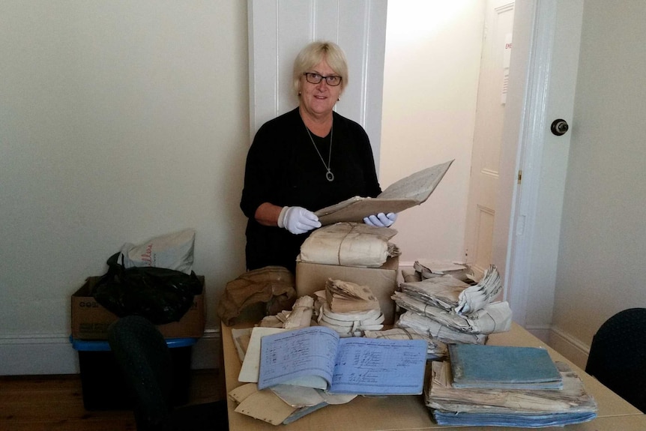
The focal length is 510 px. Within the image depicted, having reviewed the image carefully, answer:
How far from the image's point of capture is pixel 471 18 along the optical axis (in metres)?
3.56

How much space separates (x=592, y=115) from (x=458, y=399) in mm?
1870

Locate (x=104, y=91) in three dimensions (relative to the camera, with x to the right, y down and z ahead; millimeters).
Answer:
(-979, -557, 2303)

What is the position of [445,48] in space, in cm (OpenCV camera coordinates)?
(86, -118, 362)

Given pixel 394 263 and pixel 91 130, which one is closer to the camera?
pixel 394 263

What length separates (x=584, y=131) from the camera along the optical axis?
96.3 inches

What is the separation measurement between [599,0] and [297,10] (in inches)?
54.5

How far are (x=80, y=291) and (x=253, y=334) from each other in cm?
149

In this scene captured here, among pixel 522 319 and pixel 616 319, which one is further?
pixel 522 319

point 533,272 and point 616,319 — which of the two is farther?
point 533,272

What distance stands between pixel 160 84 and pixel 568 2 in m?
1.94

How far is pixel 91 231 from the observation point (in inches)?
95.4

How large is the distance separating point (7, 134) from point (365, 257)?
1.84m

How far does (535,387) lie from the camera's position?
41.1 inches

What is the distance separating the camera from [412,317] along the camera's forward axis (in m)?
1.28

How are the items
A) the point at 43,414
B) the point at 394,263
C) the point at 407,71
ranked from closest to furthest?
the point at 394,263 → the point at 43,414 → the point at 407,71

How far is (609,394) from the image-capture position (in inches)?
46.3

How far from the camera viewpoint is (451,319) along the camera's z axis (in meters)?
1.24

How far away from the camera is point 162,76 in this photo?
2320 mm

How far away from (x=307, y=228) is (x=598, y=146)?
1.54m

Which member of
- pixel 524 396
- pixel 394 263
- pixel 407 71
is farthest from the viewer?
pixel 407 71

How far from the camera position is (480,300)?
49.9 inches

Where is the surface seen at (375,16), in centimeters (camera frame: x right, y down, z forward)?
(22, -84, 218)
